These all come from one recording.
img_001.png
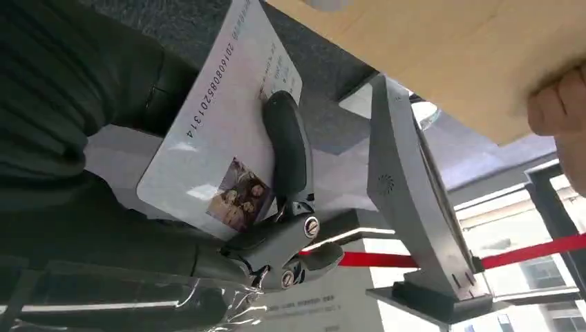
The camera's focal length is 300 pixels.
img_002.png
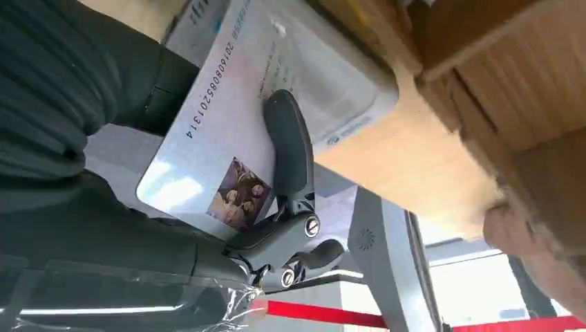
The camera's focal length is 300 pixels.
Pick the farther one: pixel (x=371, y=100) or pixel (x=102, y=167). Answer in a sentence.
Pixel (x=102, y=167) lies farther out.
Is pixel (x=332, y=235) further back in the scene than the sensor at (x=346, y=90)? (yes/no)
yes
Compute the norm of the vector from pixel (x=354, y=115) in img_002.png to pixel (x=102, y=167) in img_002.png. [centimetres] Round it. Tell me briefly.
Roughly 195 centimeters in a straight line.
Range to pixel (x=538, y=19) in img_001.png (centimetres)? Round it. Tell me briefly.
Roughly 26 centimeters from the viewpoint.
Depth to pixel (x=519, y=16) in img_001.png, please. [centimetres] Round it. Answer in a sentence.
The depth is 25 centimeters.
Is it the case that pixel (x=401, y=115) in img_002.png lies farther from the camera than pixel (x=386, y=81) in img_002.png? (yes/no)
yes
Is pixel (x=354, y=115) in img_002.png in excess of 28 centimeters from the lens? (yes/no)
no
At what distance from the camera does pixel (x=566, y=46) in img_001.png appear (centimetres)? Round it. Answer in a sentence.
It's about 29 centimeters away.
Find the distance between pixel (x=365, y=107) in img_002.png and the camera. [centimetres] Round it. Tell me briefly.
Looks like 19 centimeters.
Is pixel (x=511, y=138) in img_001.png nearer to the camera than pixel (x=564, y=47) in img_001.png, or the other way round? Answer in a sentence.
Pixel (x=564, y=47) in img_001.png is the nearer one.
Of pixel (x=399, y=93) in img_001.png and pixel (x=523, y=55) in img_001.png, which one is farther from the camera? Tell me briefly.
Farther: pixel (x=399, y=93) in img_001.png
